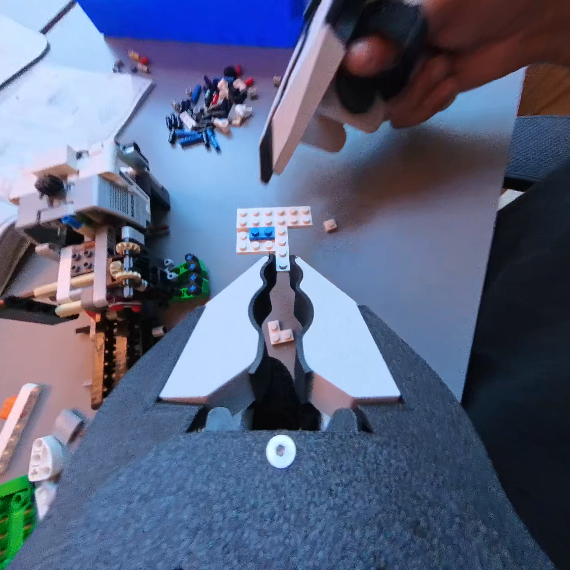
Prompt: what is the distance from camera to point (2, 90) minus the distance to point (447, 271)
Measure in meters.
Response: 0.130 m

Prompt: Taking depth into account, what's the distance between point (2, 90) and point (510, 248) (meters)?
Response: 0.575 m

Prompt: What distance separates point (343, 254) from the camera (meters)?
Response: 0.184 m

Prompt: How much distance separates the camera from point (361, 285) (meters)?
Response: 0.174 m

